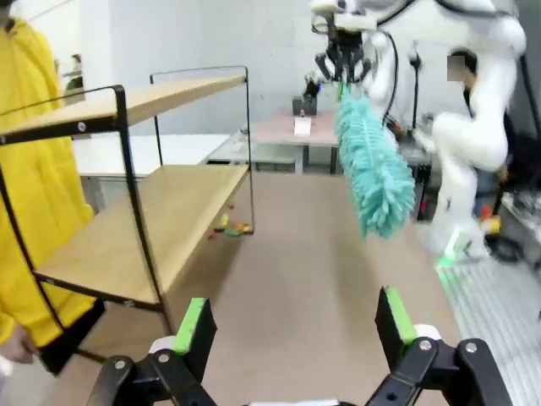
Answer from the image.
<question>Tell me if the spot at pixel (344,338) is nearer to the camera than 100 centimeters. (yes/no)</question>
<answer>yes</answer>
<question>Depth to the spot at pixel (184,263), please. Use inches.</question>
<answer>13.1 inches</answer>
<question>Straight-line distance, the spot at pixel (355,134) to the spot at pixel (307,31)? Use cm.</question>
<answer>298.6 centimeters</answer>
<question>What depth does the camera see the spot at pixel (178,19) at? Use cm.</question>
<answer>221.7 centimeters</answer>
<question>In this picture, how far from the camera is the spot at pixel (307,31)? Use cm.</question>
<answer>276.6 centimeters</answer>
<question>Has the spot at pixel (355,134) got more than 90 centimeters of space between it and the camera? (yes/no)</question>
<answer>no</answer>
